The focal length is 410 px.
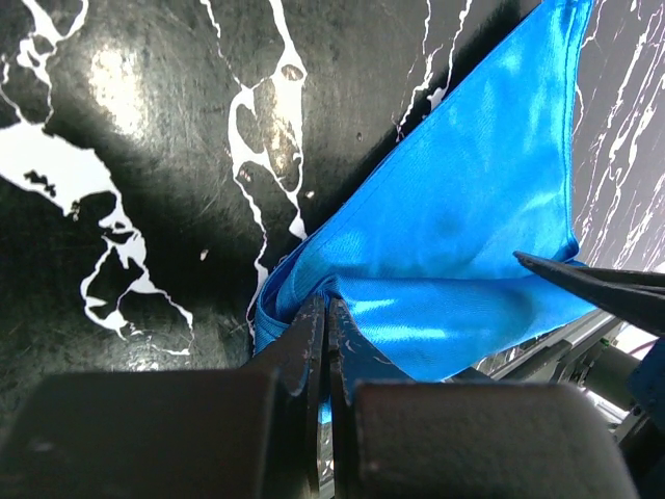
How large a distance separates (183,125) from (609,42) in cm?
24.1

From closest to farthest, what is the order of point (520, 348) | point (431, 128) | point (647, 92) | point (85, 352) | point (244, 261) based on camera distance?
point (85, 352) < point (244, 261) < point (431, 128) < point (647, 92) < point (520, 348)

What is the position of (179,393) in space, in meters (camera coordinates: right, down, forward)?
(-0.014, 0.013, 0.037)

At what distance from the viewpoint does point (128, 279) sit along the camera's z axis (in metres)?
0.107

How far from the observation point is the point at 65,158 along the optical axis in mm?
87

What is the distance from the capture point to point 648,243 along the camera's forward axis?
50.7 centimetres

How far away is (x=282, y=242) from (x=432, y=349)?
3.72 inches

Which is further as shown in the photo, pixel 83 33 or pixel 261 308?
pixel 261 308

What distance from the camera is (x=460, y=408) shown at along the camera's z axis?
0.040m

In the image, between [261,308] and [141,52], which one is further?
[261,308]

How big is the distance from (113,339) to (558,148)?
23.1cm

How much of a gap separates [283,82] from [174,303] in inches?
2.76

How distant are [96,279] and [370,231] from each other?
0.094 m

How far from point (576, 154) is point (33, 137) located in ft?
0.912

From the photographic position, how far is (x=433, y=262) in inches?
7.56

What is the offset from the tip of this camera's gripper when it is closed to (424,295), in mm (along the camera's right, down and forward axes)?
(42, 0, 31)

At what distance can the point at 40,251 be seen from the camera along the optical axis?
3.58 inches

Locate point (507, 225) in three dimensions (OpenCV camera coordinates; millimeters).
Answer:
(96, -16, 223)

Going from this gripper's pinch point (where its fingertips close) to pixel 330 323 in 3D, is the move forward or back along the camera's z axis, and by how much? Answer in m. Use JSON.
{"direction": "back", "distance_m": 0.029}

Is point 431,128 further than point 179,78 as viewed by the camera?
Yes

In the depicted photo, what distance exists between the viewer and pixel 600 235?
357 millimetres

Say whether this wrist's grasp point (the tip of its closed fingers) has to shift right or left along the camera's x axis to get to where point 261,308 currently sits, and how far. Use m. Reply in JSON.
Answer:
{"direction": "left", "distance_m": 0.022}

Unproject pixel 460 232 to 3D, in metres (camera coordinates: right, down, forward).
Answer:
(0.062, -0.010, 0.199)

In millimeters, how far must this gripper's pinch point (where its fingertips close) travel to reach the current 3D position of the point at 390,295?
32

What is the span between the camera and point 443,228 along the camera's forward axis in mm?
188

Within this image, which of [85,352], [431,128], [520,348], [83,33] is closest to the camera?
[83,33]

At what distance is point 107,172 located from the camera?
0.093 meters
